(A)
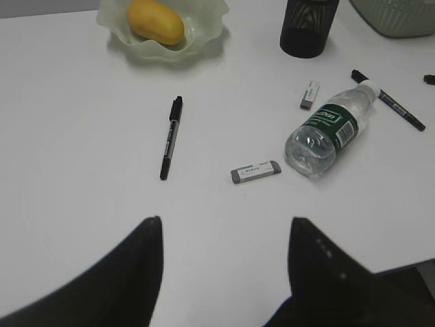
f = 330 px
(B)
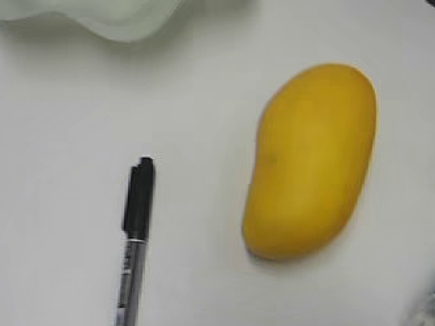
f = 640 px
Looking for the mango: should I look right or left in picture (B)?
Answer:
right
